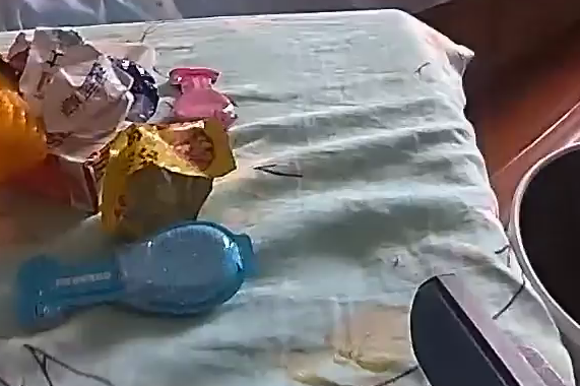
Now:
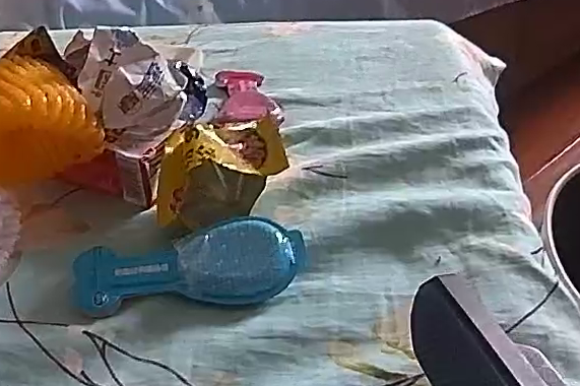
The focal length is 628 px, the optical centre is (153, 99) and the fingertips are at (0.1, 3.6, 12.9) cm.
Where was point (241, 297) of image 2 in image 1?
[186, 306]
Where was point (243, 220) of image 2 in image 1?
[188, 225]
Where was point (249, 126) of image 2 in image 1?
[196, 126]
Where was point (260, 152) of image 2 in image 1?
[207, 153]
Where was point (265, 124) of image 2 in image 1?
[214, 123]
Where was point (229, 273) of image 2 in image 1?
[173, 281]
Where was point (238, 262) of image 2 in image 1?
[183, 270]
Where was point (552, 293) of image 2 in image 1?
[518, 294]
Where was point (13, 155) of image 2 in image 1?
out of view
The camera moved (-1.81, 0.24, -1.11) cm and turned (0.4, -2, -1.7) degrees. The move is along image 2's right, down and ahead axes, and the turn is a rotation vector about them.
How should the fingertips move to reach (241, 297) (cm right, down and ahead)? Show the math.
Match in image 1: (186, 306)
Lens distortion: too large to triangulate
Depth ≈ 25.8 cm
Right of the camera ≈ 3.8 cm
Down from the camera ≈ 8.5 cm
From the fingertips = (right, down, depth) - fingertips = (3.8, 8.5, 25.8) - (0.1, 3.6, 12.9) = (3.7, 4.9, 12.9) cm
Between the fingers? no
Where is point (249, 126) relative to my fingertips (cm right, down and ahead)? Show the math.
Match in image 1: (196, 126)
Lens distortion: small
Corrected for the turn = (196, 126) rotated by (-0.4, 2, 1.7) degrees = (217, 132)
Shift in x = 217 - 249 = -32 px
Pixels from centre = 217 - 153 = 64 px
Depth = (focal length · move right - pixels from centre · move ahead) / shift = (628 · (-1.81) - 64 · (-1.11)) / (-32) = (-1136.68 - (-71.04)) / (-32) = -1065.64 / (-32) = 33.3 cm
Right of the camera = (x - centre x) · depth / focal length = (249 - 153) · 33.3 / 628 = 5.1 cm
Down from the camera = (y - centre y) · depth / focal length = (126 - 99) · 33.3 / 628 = 1.4 cm
From the fingertips = (right, down, depth) - fingertips = (5.1, 1.4, 33.3) - (0.1, 3.6, 12.9) = (5.0, -2.2, 20.4) cm
Between the fingers? no
